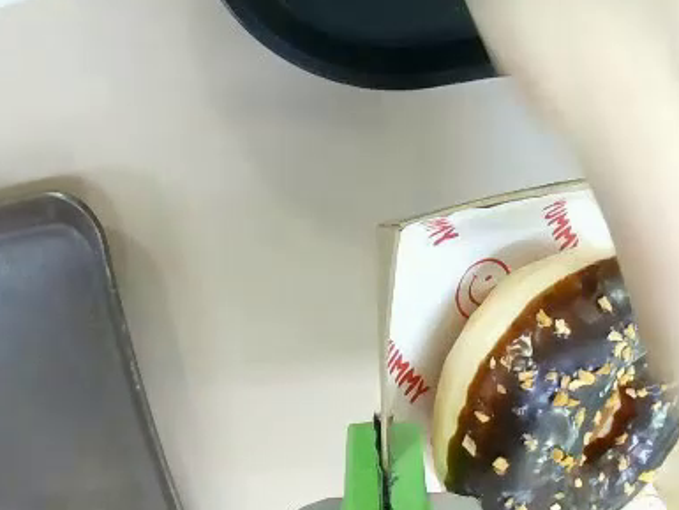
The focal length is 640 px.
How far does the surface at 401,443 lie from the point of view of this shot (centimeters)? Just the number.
13.3
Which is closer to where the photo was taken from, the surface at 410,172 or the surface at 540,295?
surface at 540,295
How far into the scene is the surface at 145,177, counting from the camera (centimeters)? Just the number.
32.7
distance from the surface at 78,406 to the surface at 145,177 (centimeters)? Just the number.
13.9
